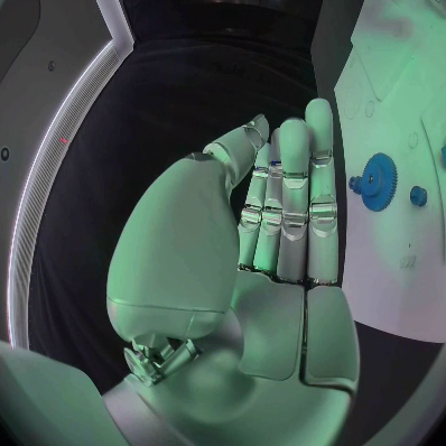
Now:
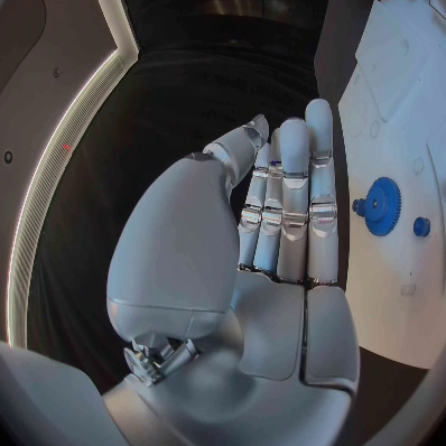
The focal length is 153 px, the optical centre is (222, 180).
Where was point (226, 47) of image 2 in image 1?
[223, 36]
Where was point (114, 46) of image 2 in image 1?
[109, 37]
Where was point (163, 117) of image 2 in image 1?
[159, 105]
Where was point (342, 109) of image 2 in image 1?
[338, 93]
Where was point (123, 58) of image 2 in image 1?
[119, 49]
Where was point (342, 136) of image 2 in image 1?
[338, 118]
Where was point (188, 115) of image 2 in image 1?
[185, 104]
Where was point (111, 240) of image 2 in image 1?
[110, 230]
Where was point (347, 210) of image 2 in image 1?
[344, 189]
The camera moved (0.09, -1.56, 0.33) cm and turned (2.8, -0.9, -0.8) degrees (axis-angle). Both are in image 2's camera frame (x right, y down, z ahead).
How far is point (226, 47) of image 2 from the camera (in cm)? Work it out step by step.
Same point in image 1: (223, 36)
Lens distortion: too large to triangulate
Depth by eye ≈ 105.9 cm
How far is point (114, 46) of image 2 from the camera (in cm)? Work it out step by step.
Same point in image 1: (109, 37)
Lens distortion: too large to triangulate
Depth by eye ≈ 99.9 cm
